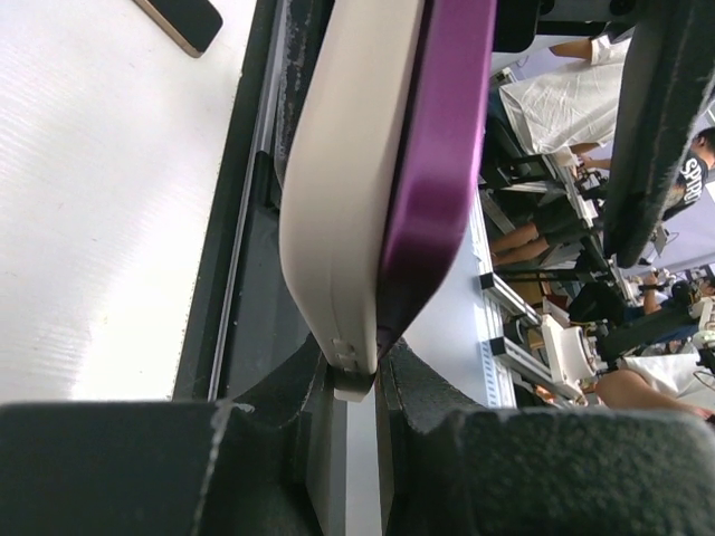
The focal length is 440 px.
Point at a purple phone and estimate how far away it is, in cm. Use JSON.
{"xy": [442, 169], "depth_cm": 5.4}
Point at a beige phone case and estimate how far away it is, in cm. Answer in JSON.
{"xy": [345, 190], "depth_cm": 5.6}
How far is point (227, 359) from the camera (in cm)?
32.0
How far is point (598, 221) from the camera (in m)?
3.17
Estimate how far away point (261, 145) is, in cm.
42.6
